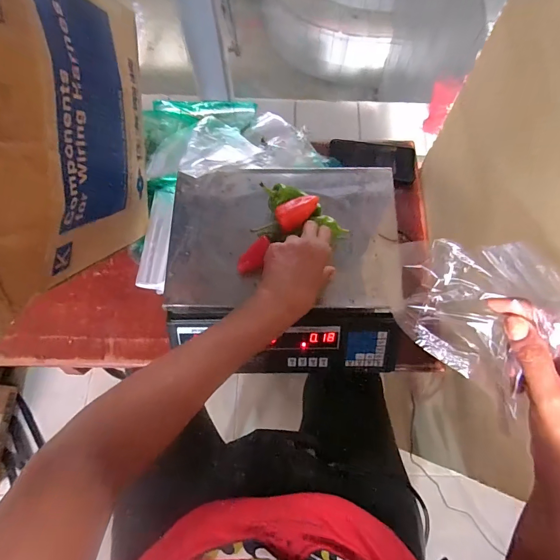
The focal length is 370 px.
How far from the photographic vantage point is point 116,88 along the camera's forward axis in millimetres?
474

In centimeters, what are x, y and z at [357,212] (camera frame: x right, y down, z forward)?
(11.8, -10.2, 55.7)

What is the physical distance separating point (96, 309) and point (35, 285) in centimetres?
26.6

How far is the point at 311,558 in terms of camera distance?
28.6 centimetres

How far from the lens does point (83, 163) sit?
40.6 centimetres

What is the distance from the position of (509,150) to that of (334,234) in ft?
0.740

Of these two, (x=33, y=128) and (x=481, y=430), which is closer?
(x=33, y=128)

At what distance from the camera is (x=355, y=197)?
0.567 metres

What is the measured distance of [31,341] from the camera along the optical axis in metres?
0.609

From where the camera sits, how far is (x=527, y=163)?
15.20 inches

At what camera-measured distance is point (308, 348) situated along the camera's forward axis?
1.815 feet

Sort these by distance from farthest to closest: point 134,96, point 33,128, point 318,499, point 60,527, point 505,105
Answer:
point 134,96
point 505,105
point 318,499
point 33,128
point 60,527

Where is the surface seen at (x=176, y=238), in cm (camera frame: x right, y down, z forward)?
(-15.5, -6.1, 54.6)

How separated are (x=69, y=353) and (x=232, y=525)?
16.47 inches

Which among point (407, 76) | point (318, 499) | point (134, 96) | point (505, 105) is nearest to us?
point (318, 499)

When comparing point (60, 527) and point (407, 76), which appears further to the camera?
point (407, 76)

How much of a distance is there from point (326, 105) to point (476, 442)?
1074 mm

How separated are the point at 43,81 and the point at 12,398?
96.1 centimetres

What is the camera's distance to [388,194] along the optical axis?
567 millimetres

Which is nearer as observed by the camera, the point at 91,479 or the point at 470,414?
the point at 91,479

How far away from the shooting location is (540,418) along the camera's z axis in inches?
9.60

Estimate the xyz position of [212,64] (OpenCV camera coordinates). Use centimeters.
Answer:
(-11.1, -35.5, 60.3)

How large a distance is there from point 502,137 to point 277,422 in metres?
0.826
